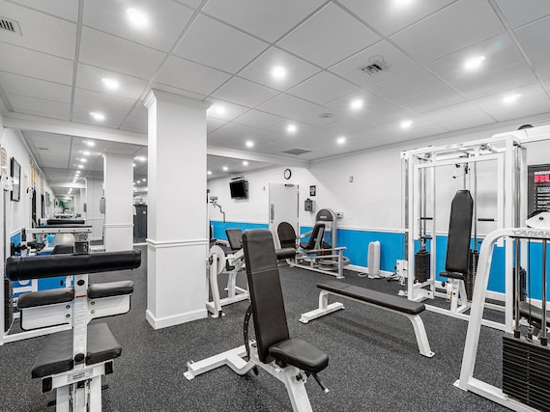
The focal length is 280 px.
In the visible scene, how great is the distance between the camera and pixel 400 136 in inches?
202

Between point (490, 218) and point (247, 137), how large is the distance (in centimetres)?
423

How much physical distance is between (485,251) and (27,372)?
12.4ft

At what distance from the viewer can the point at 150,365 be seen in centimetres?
251

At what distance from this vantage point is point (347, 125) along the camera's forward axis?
456cm

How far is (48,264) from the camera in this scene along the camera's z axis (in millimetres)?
1503

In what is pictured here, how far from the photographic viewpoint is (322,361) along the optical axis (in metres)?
1.69

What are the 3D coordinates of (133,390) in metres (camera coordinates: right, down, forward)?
(-1.06, 1.38, 2.16)

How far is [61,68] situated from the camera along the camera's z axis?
9.15 ft

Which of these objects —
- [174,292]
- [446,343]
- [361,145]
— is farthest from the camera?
[361,145]

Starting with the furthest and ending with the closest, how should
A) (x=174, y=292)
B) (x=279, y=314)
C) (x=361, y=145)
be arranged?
(x=361, y=145) > (x=174, y=292) > (x=279, y=314)

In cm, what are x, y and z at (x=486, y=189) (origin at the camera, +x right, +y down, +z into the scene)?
(338, -26, 441)

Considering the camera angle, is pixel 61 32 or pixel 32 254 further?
pixel 32 254

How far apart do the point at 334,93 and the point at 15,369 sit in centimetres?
405

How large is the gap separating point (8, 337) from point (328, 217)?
559 centimetres

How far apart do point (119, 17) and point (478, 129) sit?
5.05m

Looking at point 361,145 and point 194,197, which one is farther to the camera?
point 361,145

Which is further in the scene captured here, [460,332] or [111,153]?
[111,153]

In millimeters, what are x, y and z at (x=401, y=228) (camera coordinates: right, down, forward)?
(2520, 439, 5547)

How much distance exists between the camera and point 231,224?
10679 millimetres

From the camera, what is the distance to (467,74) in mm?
2795

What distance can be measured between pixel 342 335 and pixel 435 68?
113 inches

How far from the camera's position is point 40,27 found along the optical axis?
2.19 m
